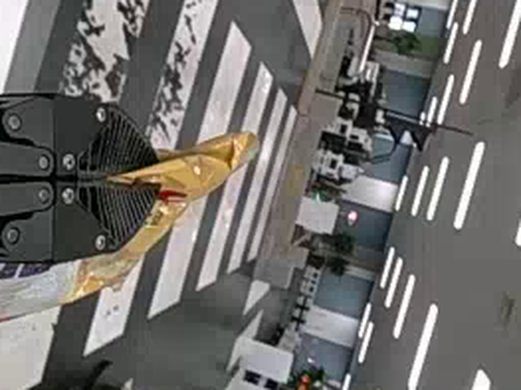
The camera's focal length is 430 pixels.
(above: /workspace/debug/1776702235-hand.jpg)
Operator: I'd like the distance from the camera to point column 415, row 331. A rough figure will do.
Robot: about 6.8 meters
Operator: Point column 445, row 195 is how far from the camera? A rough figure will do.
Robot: about 7.4 meters
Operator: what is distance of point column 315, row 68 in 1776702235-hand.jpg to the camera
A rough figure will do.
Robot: about 6.3 meters
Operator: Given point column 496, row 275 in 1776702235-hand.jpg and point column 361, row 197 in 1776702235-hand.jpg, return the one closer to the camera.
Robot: point column 496, row 275 in 1776702235-hand.jpg
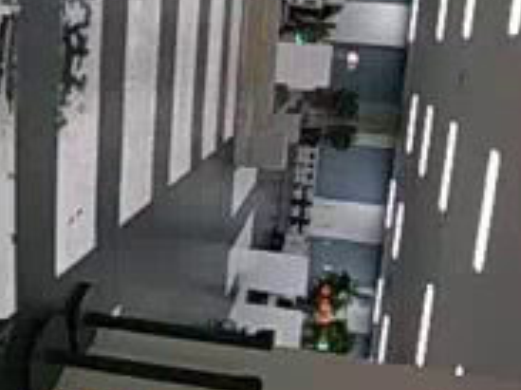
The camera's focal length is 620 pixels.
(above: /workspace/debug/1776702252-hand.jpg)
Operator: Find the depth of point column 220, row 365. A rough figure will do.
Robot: about 3.0 meters
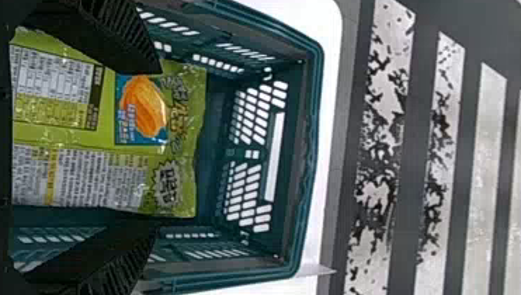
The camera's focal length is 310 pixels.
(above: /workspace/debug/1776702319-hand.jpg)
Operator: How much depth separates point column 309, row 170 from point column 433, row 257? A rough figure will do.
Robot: about 1.9 meters
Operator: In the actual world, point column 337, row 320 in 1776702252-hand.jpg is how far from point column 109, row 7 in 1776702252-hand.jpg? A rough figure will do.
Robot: about 8.9 meters
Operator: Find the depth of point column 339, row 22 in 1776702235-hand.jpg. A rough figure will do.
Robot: about 7.5 meters
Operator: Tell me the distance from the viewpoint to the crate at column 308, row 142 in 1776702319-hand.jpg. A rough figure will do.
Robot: about 0.3 meters
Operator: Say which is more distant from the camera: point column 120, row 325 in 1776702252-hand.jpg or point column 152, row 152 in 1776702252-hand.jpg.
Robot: point column 152, row 152 in 1776702252-hand.jpg
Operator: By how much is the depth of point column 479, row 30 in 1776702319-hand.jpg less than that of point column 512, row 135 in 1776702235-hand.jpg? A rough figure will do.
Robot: 2.2 meters
